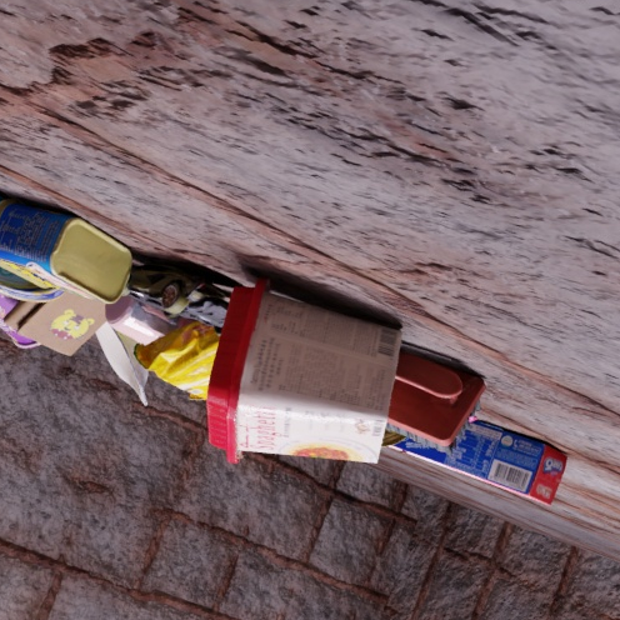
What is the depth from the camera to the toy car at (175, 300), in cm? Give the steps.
Edges: (127, 288), (228, 302)
Real span parallel to the image plane ≈ 8.6 cm
Span in pixels = √((228 - 127)² + (302 - 288)²) = 102 px
Focal length ≈ 1150 px
Distance from the camera = focal length × real span / span in pixels = 1150 × 8.6 / 102 = 97.0 cm
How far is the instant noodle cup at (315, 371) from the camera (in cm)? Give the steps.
Edges: (212, 371), (396, 371)
Real span parallel to the image plane ≈ 13.3 cm
Span in pixels = 396 - 212 = 184 px
Distance from the camera = focal length × real span / span in pixels = 1150 × 13.3 / 184 = 83.1 cm
